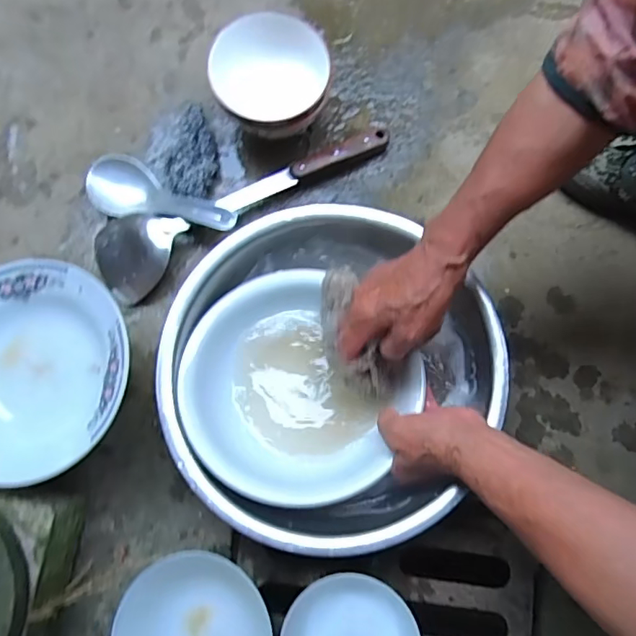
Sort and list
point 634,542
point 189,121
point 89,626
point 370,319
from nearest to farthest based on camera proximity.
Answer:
point 634,542 < point 370,319 < point 89,626 < point 189,121

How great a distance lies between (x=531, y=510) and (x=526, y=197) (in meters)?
0.22

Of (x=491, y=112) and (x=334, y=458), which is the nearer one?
(x=334, y=458)

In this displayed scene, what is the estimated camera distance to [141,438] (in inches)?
21.90

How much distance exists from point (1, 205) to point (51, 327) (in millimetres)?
228

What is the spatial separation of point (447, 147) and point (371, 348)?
313 mm

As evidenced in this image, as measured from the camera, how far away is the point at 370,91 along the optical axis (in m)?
0.65

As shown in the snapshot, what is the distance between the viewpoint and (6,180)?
0.65 metres

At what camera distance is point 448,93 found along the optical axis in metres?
0.64

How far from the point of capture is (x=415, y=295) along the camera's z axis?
40.2 centimetres

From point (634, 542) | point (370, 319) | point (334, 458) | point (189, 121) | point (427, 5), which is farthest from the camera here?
point (427, 5)

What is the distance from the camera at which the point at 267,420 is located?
0.52m

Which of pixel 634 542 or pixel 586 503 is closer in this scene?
pixel 634 542

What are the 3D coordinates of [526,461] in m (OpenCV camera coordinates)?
(0.157, 0.107, 0.375)

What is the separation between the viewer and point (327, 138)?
0.63 m

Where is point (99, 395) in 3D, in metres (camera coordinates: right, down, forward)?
(-0.197, 0.072, 0.485)

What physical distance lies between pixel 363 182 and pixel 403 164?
0.174 feet

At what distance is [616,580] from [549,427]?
10.35 inches

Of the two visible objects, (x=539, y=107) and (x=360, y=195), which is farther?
(x=360, y=195)

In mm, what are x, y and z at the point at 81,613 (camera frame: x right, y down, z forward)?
(-240, 304, 535)

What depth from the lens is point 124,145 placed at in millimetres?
644

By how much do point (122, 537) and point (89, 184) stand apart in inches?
15.21

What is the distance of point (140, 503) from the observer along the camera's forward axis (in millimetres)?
542
